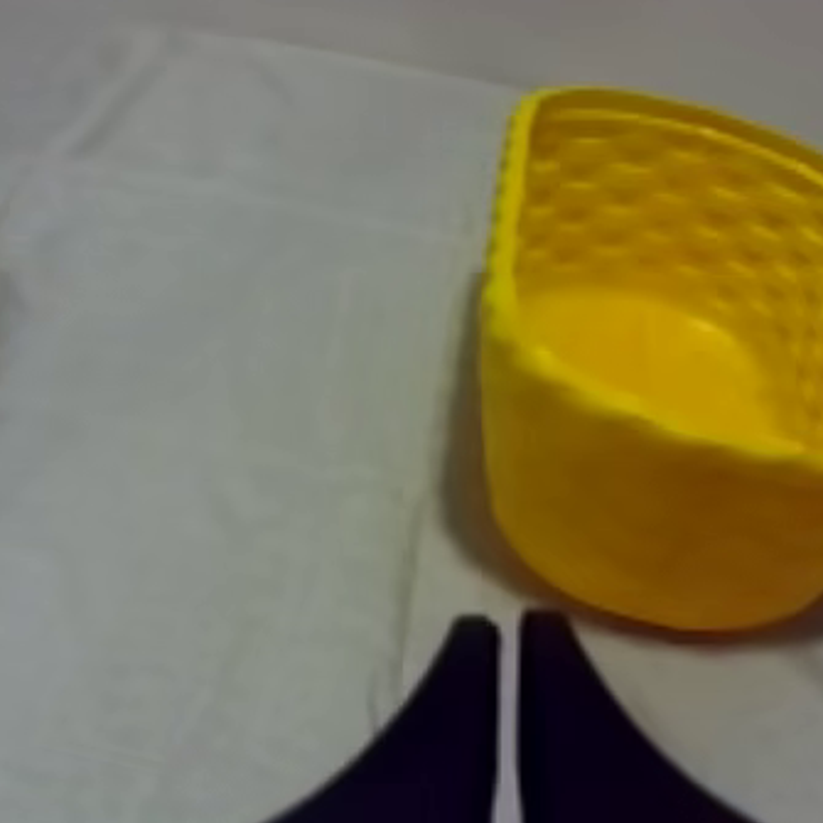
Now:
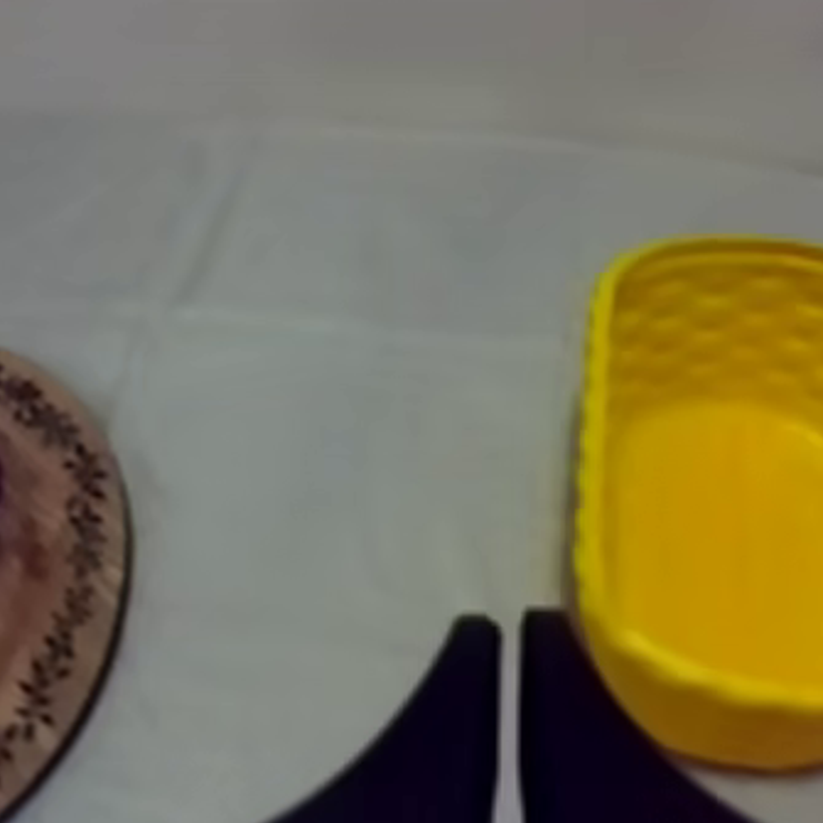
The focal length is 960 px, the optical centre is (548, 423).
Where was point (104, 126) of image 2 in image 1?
[26, 21]
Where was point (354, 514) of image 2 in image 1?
[227, 343]
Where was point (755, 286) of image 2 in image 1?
[672, 156]
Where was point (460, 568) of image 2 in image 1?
[336, 403]
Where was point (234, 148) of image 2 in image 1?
[151, 49]
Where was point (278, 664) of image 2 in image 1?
[119, 472]
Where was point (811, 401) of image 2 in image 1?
[721, 299]
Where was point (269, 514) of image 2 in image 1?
[133, 334]
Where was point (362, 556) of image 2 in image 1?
[229, 380]
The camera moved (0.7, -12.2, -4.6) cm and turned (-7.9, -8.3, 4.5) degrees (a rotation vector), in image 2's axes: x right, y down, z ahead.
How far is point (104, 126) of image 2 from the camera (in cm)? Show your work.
In image 1: (26, 21)
Lens distortion: too large to triangulate
Estimated depth ≈ 60.7 cm
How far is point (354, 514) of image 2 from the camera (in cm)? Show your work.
In image 1: (227, 343)
Lens distortion: too large to triangulate
Estimated depth ≈ 43.8 cm
